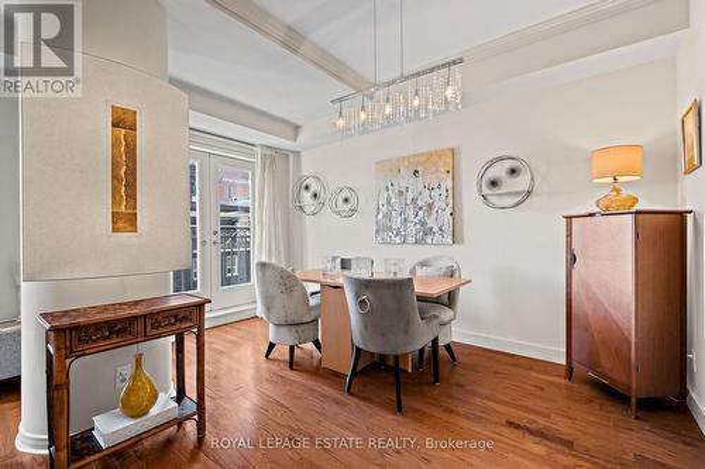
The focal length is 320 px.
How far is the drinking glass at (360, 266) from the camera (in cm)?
287.7
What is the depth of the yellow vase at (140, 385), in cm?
164.6
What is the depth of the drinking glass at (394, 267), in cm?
278.9
